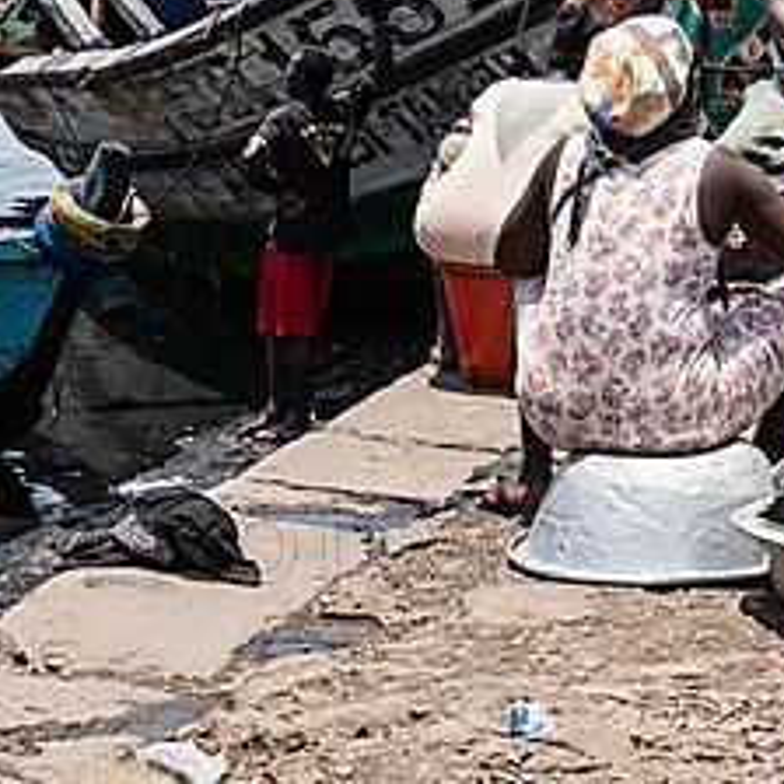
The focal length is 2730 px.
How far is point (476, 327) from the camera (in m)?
7.977
